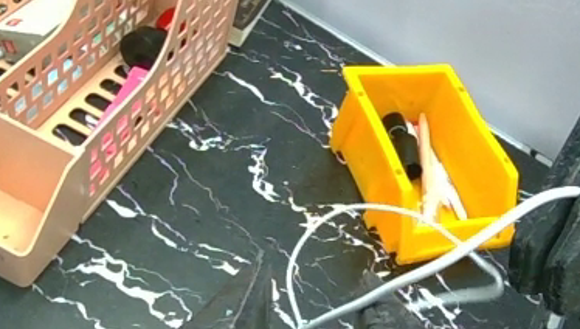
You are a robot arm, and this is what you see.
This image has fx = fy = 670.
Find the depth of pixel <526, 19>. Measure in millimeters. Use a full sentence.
In this image, the depth of pixel <526, 19> is roughly 695 mm.

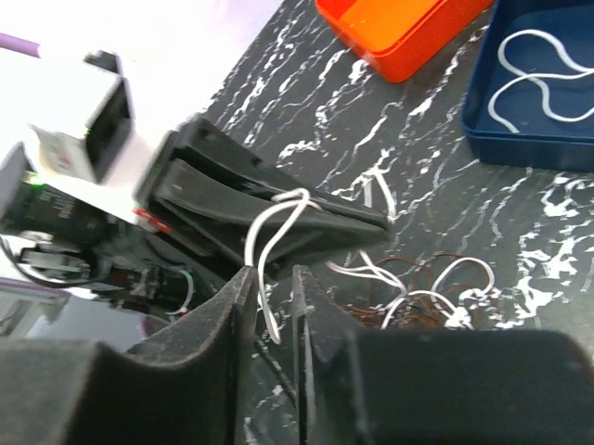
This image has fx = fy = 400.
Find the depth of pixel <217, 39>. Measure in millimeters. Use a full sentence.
In this image, the depth of pixel <217, 39> is roughly 727 mm.

